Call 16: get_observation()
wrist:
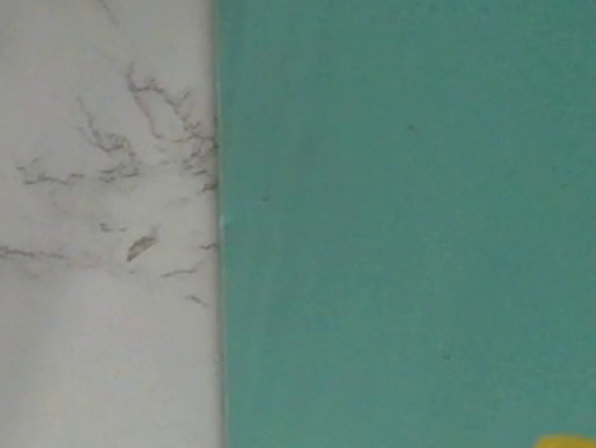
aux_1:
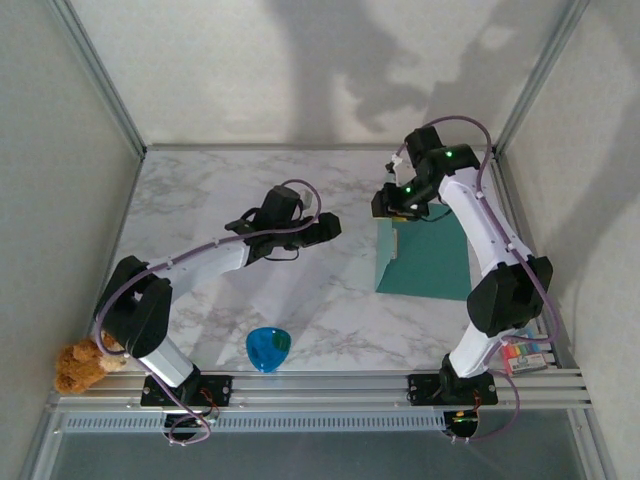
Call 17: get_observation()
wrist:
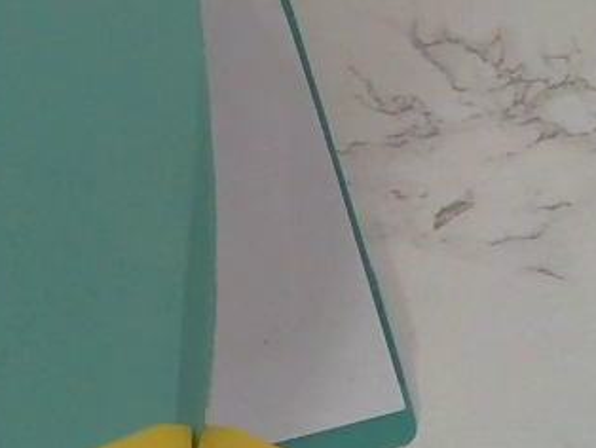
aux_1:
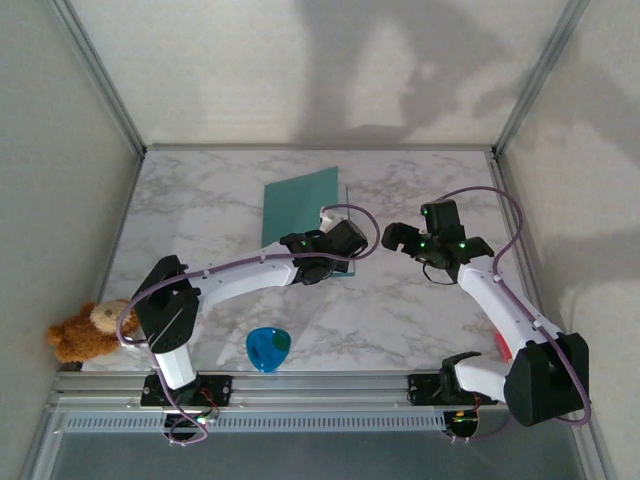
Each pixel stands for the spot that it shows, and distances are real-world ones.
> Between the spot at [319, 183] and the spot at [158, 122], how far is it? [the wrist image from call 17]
Close to 5 cm.
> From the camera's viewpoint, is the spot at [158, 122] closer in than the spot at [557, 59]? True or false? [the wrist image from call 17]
True.
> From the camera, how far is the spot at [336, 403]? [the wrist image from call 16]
The depth is 26 cm.
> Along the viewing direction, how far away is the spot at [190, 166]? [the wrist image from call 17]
About 22 cm from the camera.
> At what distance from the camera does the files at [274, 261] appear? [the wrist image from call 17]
Maybe 23 cm.
